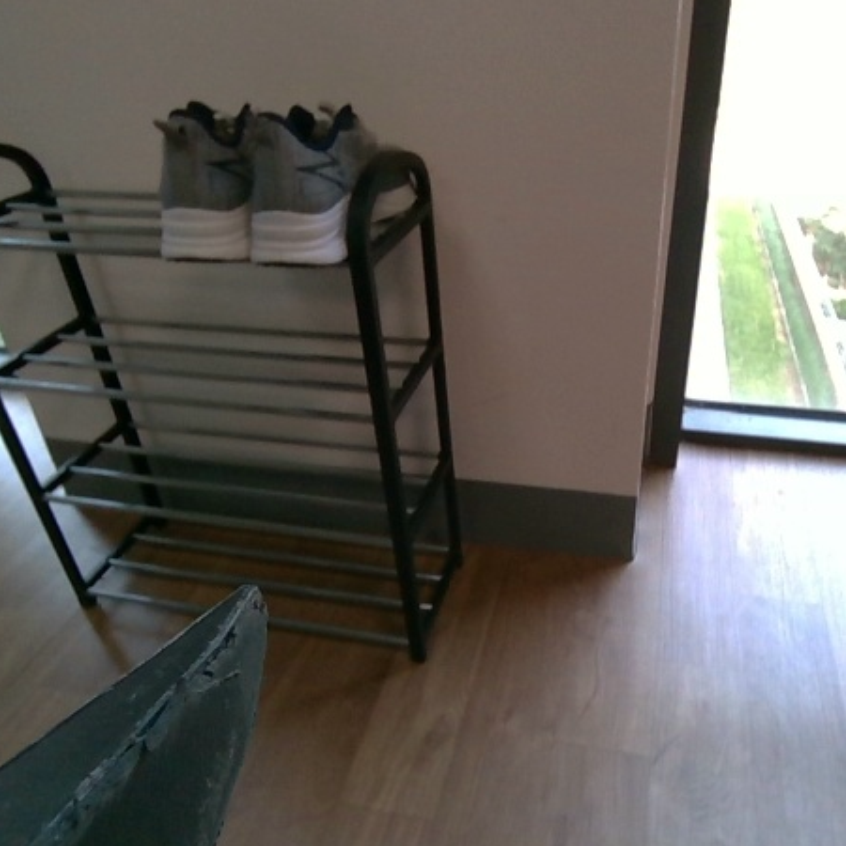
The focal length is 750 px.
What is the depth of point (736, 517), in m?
1.169
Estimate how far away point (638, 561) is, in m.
1.091
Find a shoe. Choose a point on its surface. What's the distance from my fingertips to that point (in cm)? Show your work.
Where the fingertips would meet: pixel (573, 612), depth ≈ 10.0 cm
Shoe: pixel (207, 168), depth ≈ 64.6 cm
Forward = object depth - fingertip depth = 64.6 - 10.0 = 54.6 cm
Right of the fingertips ≈ -27.5 cm
Down from the fingertips ≈ -26.3 cm
Total distance = √(forward² + right² + down²) = √(54.6² + (-27.5)² + (-26.3)²) = 66.6 cm
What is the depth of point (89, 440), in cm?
113.1
